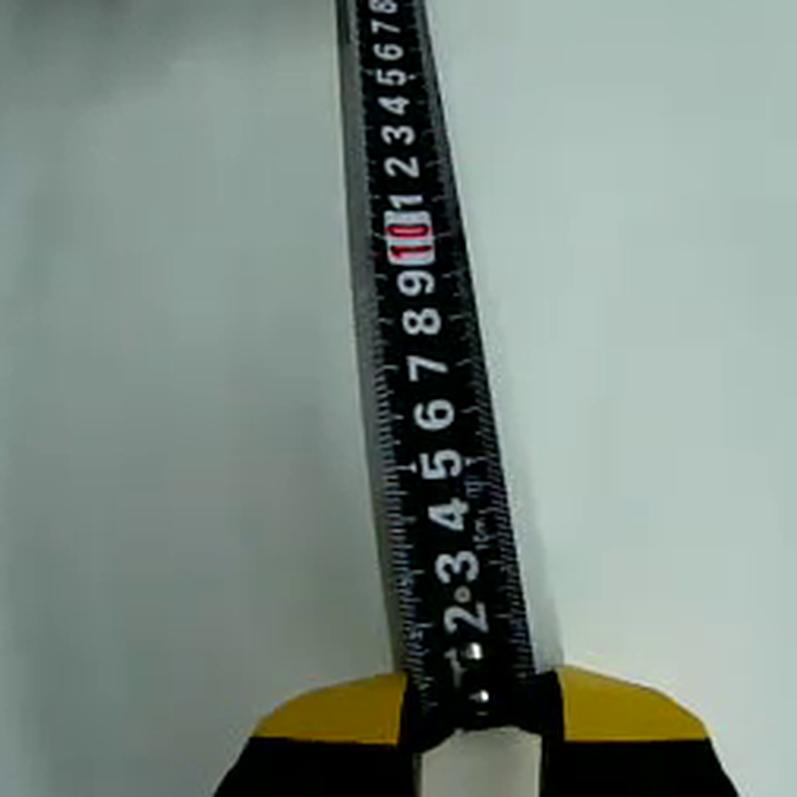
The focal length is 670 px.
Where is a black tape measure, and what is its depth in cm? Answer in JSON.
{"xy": [445, 502], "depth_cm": 11.6}
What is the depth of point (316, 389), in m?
0.15
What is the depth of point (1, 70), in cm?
18.1
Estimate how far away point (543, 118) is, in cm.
16.8
